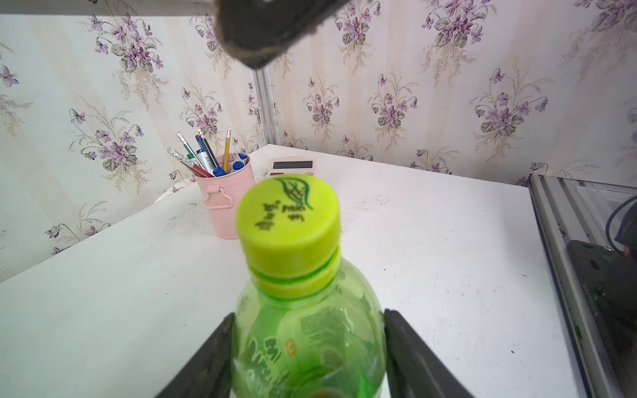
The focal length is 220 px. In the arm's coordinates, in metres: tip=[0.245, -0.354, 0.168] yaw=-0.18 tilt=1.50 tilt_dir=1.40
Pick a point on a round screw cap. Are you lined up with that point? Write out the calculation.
Round screw cap: at (288, 220)
Spot straight below the gripper: (314, 322)
Gap right in the picture ≈ -0.004 m
Gap up in the picture ≈ -0.005 m (measured parallel to the ground, though from here the point appears above the landing spot)
Picture right, in the arm's axes = (cos(yaw), sin(yaw)) = (cos(-0.18), sin(-0.18)) = (0.984, -0.179)
Picture up, in the arm's axes = (-sin(yaw), cos(yaw)) = (0.179, 0.984)
Move = gap right * picture right + gap up * picture up = -0.004 * (0.984, -0.179) + (-0.005) * (0.179, 0.984) = (-0.005, -0.004) m
Goal = tip + move = (0.245, -0.354) + (-0.005, -0.004) = (0.240, -0.358) m
Length of the move = sqrt((-0.005)^2 + (-0.004)^2) = 0.006 m
Lined up (within 0.02 m)? 0.006 < 0.02, so yes
